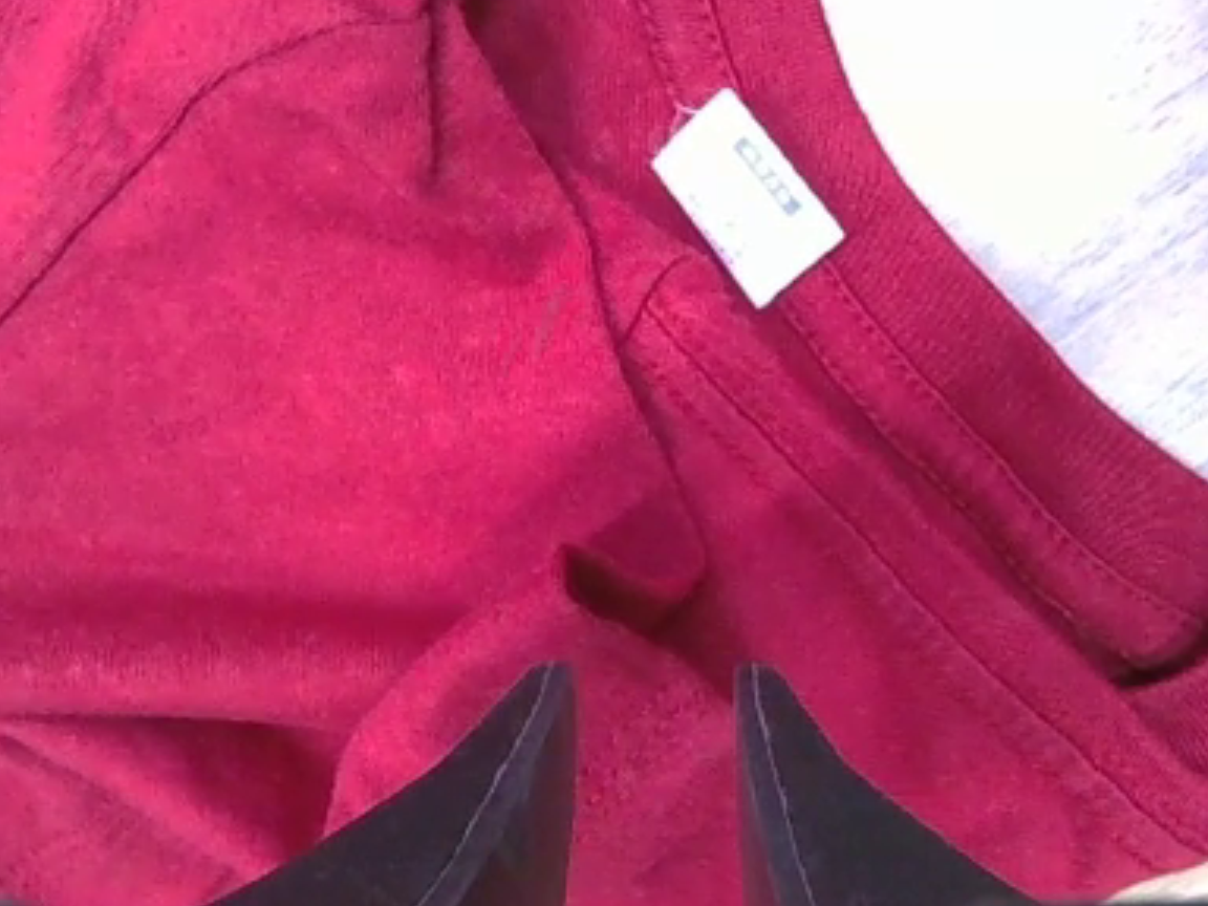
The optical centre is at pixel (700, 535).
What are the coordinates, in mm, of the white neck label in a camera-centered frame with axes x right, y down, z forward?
(3, -51, 173)
